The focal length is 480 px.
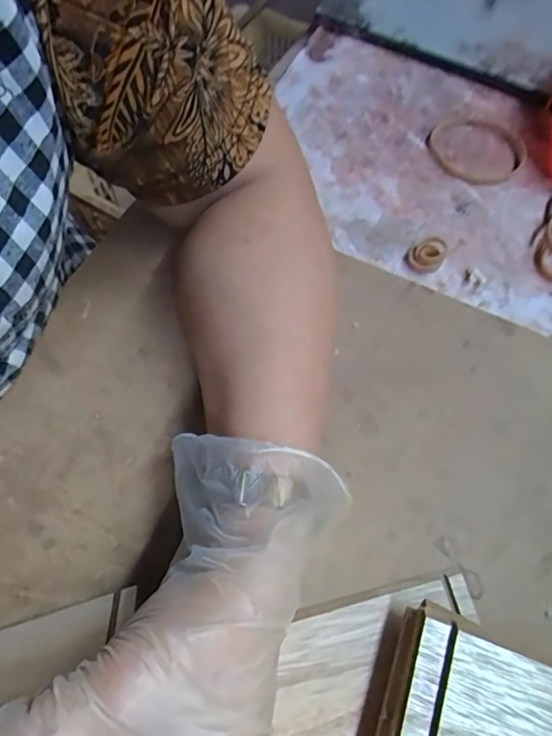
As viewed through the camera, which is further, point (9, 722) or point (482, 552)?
point (482, 552)

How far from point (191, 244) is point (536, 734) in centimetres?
26.0

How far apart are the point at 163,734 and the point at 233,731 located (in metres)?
0.02

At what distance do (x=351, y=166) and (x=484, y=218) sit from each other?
98mm

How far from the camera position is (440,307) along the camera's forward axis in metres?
0.30

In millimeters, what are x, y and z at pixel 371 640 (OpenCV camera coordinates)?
(44, 126, 221)

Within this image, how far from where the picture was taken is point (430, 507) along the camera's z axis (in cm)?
25.2

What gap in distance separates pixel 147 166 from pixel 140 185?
0.01m

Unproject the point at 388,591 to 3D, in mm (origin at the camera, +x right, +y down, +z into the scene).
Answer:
(54, 107, 231)

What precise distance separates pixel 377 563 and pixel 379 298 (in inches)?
6.01

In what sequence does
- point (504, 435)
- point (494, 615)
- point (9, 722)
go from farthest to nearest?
point (504, 435)
point (494, 615)
point (9, 722)

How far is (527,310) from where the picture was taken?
30.2 centimetres

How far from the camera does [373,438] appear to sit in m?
0.26

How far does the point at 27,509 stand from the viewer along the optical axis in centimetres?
24.2

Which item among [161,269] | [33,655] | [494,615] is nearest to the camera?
[33,655]

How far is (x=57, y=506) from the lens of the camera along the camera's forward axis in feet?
0.80

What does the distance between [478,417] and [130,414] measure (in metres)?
0.19

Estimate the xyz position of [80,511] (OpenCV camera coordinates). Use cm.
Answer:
(-9.8, 7.2, 24.2)

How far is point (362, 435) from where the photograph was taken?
264 millimetres

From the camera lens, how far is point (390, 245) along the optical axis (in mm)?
319

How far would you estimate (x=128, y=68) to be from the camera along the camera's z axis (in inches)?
7.45

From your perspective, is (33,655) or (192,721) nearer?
(192,721)

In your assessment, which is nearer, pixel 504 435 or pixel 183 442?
pixel 183 442
